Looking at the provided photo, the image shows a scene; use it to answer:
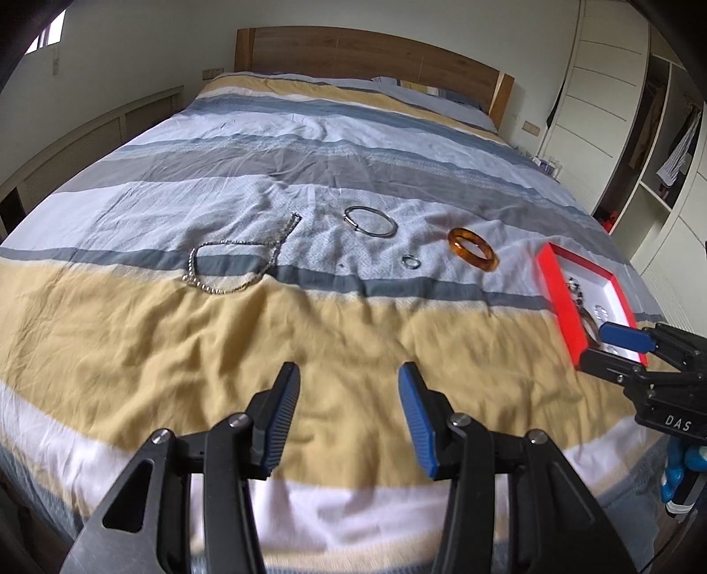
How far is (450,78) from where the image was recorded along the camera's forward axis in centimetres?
124.1

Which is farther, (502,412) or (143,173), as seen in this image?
(143,173)

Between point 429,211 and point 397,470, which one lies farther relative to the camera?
point 429,211

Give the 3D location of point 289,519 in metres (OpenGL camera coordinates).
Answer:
(-0.037, -0.135, -0.121)

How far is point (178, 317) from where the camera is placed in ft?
0.651

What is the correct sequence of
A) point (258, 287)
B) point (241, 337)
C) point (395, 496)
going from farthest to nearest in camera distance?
point (258, 287), point (241, 337), point (395, 496)

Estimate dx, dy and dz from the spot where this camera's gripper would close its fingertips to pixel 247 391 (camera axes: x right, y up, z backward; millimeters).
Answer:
(-70, -30, -39)

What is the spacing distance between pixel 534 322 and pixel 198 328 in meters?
0.345

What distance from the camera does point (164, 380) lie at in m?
0.155

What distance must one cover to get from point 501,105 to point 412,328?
2004 millimetres

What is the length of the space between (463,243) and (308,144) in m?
0.389

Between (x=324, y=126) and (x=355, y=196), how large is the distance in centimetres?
43.4

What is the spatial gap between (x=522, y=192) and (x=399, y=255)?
52.6 cm

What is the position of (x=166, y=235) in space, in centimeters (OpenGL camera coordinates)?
(-21.0, 7.1, -25.4)

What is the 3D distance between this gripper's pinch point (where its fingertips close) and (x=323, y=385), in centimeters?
6.1

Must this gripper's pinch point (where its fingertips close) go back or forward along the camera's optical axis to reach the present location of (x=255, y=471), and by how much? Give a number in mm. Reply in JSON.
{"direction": "back", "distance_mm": 68}

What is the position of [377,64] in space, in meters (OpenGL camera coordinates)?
(0.168, 1.440, -1.212)

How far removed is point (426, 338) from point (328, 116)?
0.824 metres

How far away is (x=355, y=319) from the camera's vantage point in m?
0.231

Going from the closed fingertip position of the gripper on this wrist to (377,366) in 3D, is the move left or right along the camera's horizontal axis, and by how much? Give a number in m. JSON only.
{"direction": "right", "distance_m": 0.021}

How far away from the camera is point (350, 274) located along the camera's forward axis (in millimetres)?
266

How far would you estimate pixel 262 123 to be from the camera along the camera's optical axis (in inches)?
24.57

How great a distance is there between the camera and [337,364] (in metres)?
0.197

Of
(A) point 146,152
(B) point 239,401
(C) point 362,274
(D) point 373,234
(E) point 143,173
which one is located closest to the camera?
(B) point 239,401

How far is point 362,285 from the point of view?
26.0cm

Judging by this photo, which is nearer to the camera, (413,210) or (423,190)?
(413,210)

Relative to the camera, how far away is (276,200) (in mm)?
328
